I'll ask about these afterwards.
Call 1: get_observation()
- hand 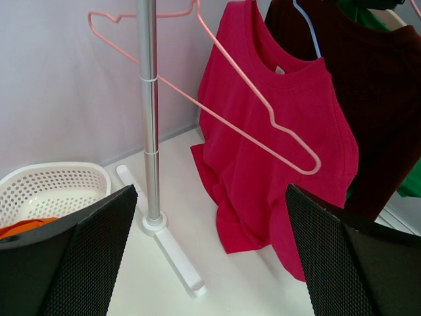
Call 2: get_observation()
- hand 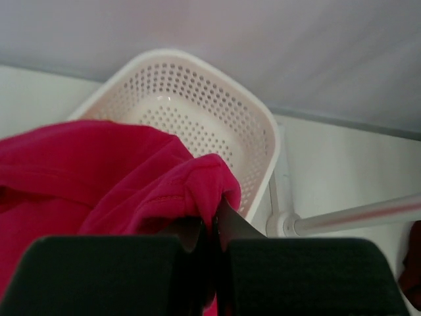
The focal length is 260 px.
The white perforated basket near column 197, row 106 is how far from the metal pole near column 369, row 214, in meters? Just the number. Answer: 0.289
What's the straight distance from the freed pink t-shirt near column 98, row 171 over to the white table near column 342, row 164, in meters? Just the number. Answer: 0.441
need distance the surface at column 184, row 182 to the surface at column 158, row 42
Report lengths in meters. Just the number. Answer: 0.310
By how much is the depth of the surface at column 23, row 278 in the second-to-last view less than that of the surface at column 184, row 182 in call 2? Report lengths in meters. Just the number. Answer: 0.041
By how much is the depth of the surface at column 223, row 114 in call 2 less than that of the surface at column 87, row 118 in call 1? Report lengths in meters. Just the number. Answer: 0.156
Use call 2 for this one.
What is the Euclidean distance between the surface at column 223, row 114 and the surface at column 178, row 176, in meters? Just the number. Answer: 0.328
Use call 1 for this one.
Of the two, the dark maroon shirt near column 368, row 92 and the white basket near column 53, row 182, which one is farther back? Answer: white basket
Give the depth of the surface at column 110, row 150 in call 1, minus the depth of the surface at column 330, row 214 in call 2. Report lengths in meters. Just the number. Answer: 0.360
